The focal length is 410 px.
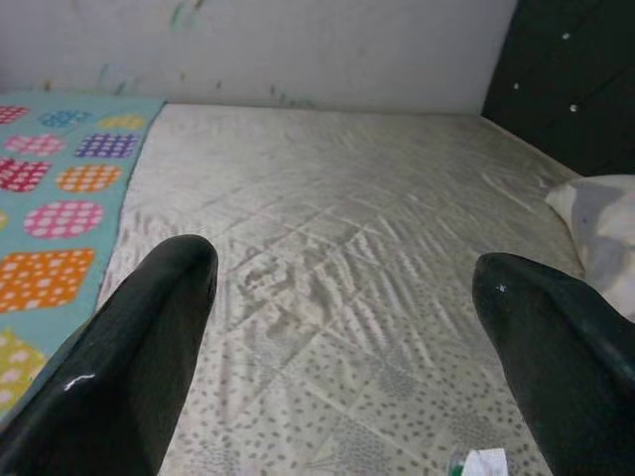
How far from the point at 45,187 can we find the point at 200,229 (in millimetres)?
352

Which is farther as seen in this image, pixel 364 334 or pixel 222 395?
pixel 364 334

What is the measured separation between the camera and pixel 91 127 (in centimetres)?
106.9

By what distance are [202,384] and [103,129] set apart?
2.836ft

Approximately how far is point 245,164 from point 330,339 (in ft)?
1.923

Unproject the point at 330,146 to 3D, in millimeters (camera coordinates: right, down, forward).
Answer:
(31, -271, 1172)

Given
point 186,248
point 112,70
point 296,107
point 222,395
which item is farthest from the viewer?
point 296,107

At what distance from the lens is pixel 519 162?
48.90 inches

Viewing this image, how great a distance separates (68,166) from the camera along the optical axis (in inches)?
35.19

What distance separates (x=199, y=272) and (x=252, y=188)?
2.737 feet

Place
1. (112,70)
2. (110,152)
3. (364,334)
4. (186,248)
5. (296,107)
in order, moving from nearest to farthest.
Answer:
(186,248) → (364,334) → (110,152) → (112,70) → (296,107)

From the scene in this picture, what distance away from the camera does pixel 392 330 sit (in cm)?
59.2

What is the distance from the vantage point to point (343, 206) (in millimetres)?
884

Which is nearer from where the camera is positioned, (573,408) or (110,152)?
(573,408)

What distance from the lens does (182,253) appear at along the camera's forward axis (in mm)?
87

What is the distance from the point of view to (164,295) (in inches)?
2.83

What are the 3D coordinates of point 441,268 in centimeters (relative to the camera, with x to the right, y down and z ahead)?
(22.1, 5.4, 73.5)

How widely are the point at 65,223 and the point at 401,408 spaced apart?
65.5 cm

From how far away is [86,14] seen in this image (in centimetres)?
117.7

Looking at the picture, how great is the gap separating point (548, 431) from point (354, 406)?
44.4cm

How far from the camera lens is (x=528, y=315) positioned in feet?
0.252

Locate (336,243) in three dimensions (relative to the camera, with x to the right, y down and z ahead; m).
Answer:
(0.031, 0.009, 0.762)

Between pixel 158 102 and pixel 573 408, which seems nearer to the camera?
pixel 573 408
